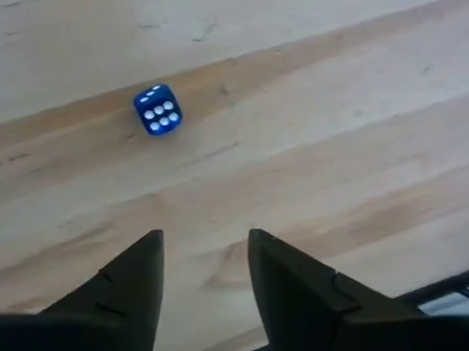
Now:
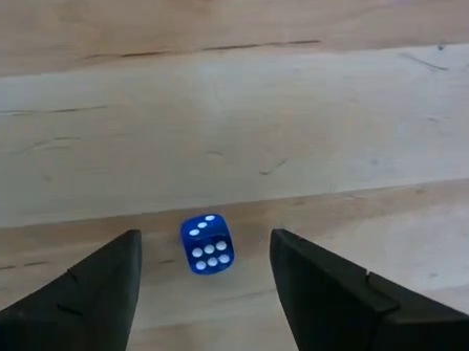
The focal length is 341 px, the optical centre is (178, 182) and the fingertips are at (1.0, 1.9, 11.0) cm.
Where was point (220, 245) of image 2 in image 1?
[167, 105]
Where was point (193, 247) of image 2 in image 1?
[144, 111]
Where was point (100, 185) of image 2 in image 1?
[57, 73]
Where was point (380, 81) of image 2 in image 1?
out of view
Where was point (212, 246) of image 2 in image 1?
[160, 107]
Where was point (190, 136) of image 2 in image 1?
[124, 14]
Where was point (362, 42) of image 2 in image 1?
out of view
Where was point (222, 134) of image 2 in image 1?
[153, 7]
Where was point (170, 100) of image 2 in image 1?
out of view
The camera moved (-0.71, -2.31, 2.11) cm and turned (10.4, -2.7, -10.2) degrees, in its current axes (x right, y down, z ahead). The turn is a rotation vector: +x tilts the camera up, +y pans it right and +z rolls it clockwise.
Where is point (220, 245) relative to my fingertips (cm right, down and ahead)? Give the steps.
Match in image 1: (167, 105)
Lens distortion: small
Without the rotation = (167, 105) rotated by (-10.4, 2.7, 10.2) degrees = (191, 169)
Parallax in y = 169 - 245 = -76 px
Pixels from centre = 169 - 182 = -13 px
Depth = (focal length · move down - pixels from centre · move ahead) / parallax = (341 · (-2.31) - (-13) · 2.11) / (-76) = (-787.71 - (-27.43)) / (-76) = -760.28 / (-76) = 10.0 cm
Right of the camera = (x - centre x) · depth / focal length = (220 - 178) · 10.0 / 341 = 1.2 cm
Down from the camera = (y - centre y) · depth / focal length = (245 - 182) · 10.0 / 341 = 1.8 cm
From the fingertips = (right, down, depth) - fingertips = (1.2, 1.8, 10.0) - (1.0, 1.9, 11.0) = (0.2, -0.1, -1.0) cm
If I closed now, would that point be between the fingertips? yes
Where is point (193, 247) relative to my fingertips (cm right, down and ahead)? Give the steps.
Match in image 1: (144, 111)
Lens distortion: small
Without the rotation = (144, 111) rotated by (-10.4, 2.7, 10.2) degrees = (168, 170)
Parallax in y = 170 - 247 = -77 px
Pixels from centre = 170 - 182 = -12 px
Depth = (focal length · move down - pixels from centre · move ahead) / parallax = (341 · (-2.31) - (-12) · 2.11) / (-77) = (-787.71 - (-25.32)) / (-77) = -762.39 / (-77) = 9.9 cm
Right of the camera = (x - centre x) · depth / focal length = (193 - 178) · 9.9 / 341 = 0.4 cm
Down from the camera = (y - centre y) · depth / focal length = (247 - 182) · 9.9 / 341 = 1.9 cm
From the fingertips = (right, down, depth) - fingertips = (0.4, 1.9, 9.9) - (1.0, 1.9, 11.0) = (-0.6, 0.0, -1.1) cm
If I closed now, would that point be between the fingertips? yes
